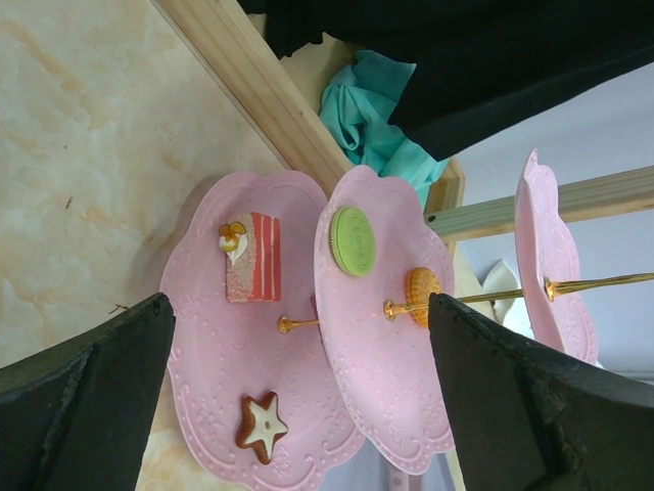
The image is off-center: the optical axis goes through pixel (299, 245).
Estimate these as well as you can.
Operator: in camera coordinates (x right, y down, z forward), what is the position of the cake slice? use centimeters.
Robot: (-3.5, -0.9, 32.1)
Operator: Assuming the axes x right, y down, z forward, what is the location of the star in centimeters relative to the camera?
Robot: (-2.6, 13.3, 32.0)
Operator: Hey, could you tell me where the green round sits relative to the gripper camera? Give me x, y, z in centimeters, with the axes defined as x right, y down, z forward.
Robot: (3.2, -0.6, 27.7)
